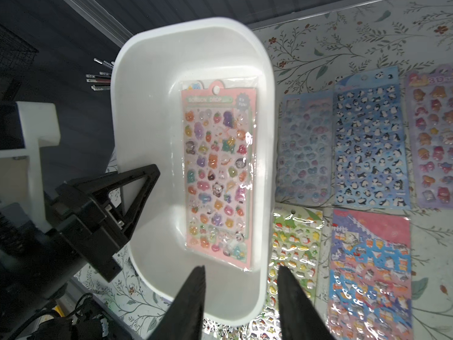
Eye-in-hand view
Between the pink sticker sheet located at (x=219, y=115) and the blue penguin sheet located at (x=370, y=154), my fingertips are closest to the pink sticker sheet.
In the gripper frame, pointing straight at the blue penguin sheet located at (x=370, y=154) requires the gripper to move down.
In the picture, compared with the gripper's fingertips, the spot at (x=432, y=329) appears lower.
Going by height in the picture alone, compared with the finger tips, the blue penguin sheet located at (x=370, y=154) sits higher.
